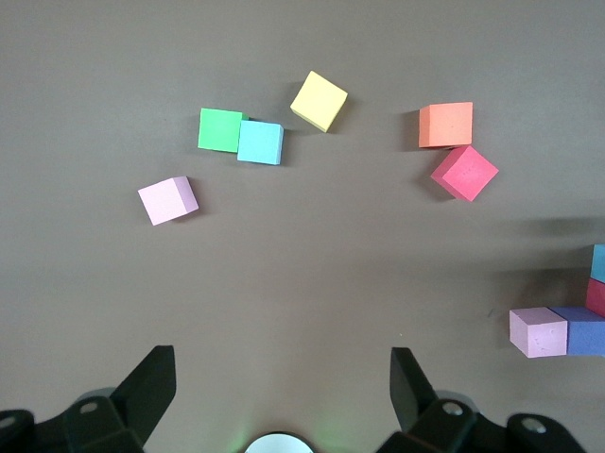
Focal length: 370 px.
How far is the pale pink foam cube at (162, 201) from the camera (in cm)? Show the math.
Actual size ≈ 7.8 cm
Edges: (146, 208), (191, 190)
Size in pixels = √((191 − 146)² + (208 − 190)²) = 48 px
Depth = focal length × actual size / size in pixels = 370 × 7.8 / 48 = 60.1 cm
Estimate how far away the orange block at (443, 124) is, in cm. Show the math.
Actual size ≈ 7.5 cm
Edges: (419, 124), (472, 124)
Size in pixels = 472 − 419 = 53 px
Depth = focal length × actual size / size in pixels = 370 × 7.5 / 53 = 52.4 cm
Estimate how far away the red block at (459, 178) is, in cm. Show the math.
Actual size ≈ 6.9 cm
Edges: (449, 191), (480, 154)
Size in pixels = √((480 − 449)² + (191 − 154)²) = 48 px
Depth = focal length × actual size / size in pixels = 370 × 6.9 / 48 = 53.2 cm
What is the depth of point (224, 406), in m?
0.704
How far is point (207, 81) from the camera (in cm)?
59.2
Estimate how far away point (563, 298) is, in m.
0.639
